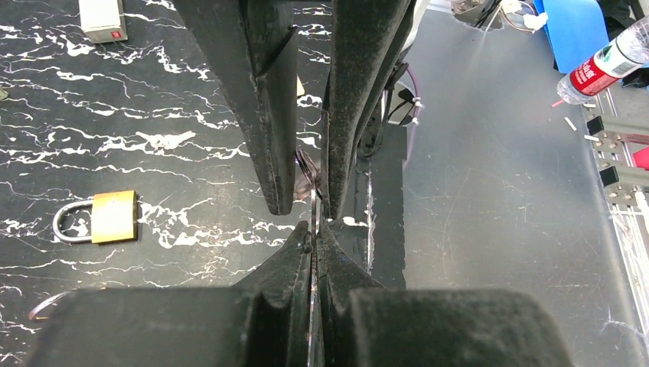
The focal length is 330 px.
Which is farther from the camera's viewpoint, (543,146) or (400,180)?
(543,146)

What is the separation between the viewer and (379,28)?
70mm

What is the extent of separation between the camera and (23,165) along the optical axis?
0.452m

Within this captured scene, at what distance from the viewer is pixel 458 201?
53.8 centimetres

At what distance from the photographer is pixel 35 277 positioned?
40.5cm

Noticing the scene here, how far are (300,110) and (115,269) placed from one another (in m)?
0.353

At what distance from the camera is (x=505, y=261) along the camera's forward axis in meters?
0.514

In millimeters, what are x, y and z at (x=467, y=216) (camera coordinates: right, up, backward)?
(240, -48, -531)

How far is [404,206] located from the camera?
1.701ft

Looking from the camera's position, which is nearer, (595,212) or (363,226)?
(363,226)

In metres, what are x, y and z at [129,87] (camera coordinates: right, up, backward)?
(-0.299, 0.157, -0.519)

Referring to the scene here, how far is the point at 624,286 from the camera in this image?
1.752ft

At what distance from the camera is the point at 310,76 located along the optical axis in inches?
22.87

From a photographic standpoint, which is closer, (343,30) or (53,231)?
(343,30)

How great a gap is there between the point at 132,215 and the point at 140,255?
0.054 meters

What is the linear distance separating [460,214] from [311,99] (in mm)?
309

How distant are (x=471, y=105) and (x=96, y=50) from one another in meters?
0.659
